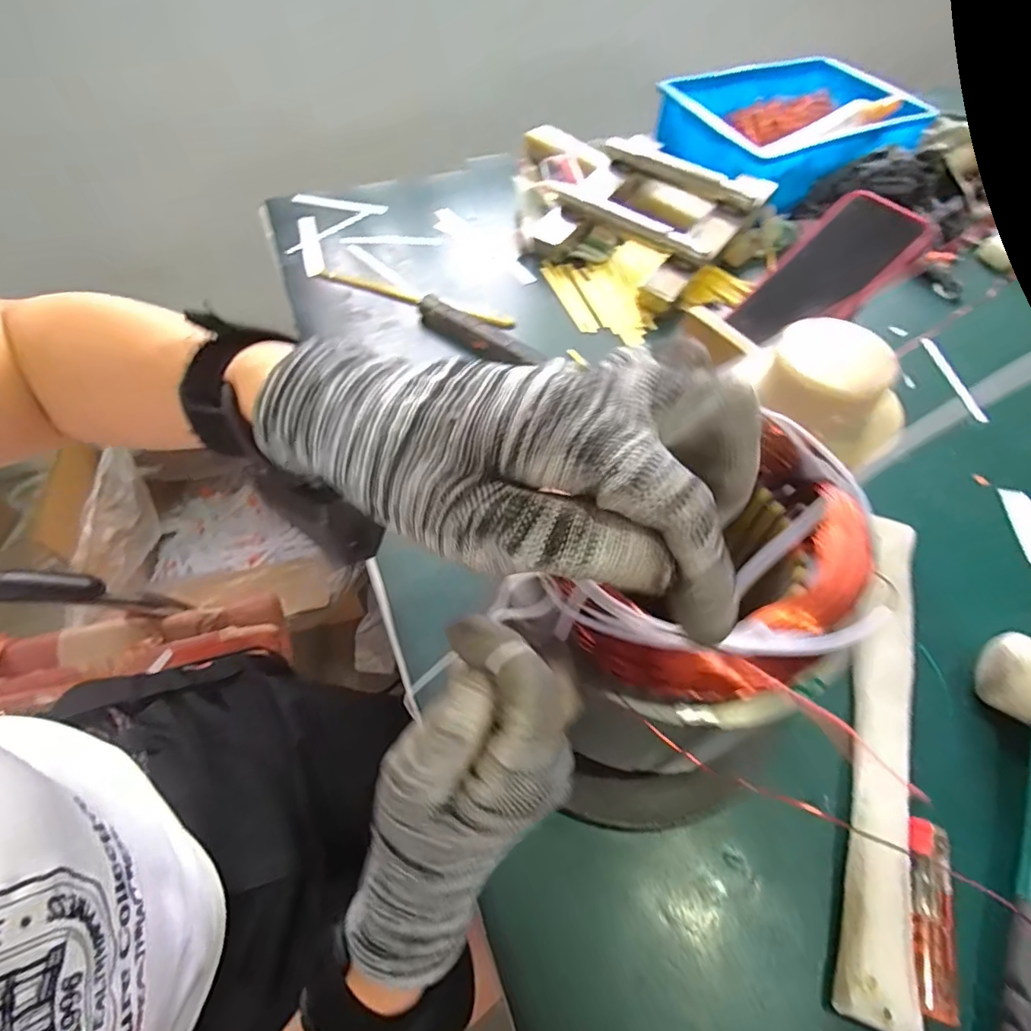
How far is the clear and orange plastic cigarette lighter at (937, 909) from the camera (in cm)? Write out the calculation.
Edges: (928, 821), (939, 1023)
Physical size ≈ 10.5 cm
Size in the image = √((939 - 928)² + (1023 - 821)²) = 202 px
Focal length ≈ 560 px
Depth = focal length · physical size / size in the image = 560 · 10.5 / 202 = 29.1 cm
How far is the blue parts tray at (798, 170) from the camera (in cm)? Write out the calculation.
Edges: (655, 136), (937, 113)
Physical size ≈ 35.2 cm
Size in the image = √((937 - 655)² + (136 - 113)²) = 283 px
Depth = focal length · physical size / size in the image = 560 · 35.2 / 283 = 69.7 cm
